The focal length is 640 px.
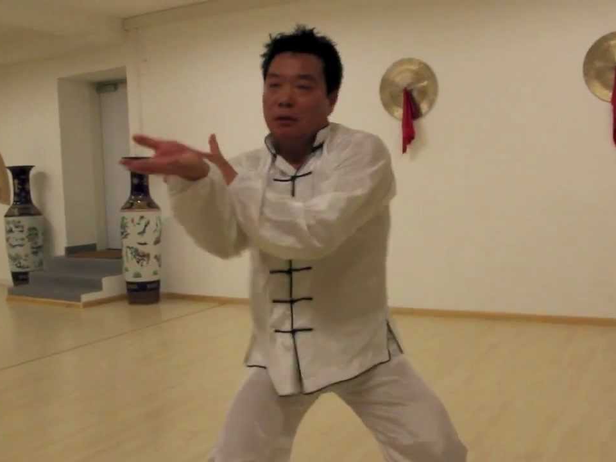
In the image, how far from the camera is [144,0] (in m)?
5.70

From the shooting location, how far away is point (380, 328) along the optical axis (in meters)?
1.57

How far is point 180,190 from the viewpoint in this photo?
1.29 m

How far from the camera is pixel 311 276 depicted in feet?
5.06

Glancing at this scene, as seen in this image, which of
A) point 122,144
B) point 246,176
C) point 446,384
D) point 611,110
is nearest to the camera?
point 246,176

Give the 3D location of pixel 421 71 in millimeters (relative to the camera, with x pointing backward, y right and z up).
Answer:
(-4891, 876, 1226)

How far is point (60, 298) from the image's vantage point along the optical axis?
20.3ft

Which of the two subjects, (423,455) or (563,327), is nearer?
(423,455)

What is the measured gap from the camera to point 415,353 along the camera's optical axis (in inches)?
153

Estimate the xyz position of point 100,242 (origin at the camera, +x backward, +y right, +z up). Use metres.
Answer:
(-7.48, -2.37, -0.14)

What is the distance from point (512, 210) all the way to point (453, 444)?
11.4 ft

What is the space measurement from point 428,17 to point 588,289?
7.70ft

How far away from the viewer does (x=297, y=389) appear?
59.3 inches

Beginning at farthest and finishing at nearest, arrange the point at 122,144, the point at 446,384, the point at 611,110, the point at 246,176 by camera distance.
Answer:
1. the point at 122,144
2. the point at 611,110
3. the point at 446,384
4. the point at 246,176

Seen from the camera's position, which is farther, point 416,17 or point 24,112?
point 24,112

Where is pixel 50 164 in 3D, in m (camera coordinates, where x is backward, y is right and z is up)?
(-7.12, -2.79, 0.72)

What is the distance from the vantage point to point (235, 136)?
582cm

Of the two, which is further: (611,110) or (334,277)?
(611,110)

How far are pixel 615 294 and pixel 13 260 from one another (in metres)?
5.82

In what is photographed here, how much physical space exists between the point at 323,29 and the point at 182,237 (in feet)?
7.81

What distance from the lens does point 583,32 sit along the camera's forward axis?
435cm

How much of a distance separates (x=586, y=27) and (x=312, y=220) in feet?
12.6

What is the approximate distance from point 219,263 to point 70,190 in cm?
216
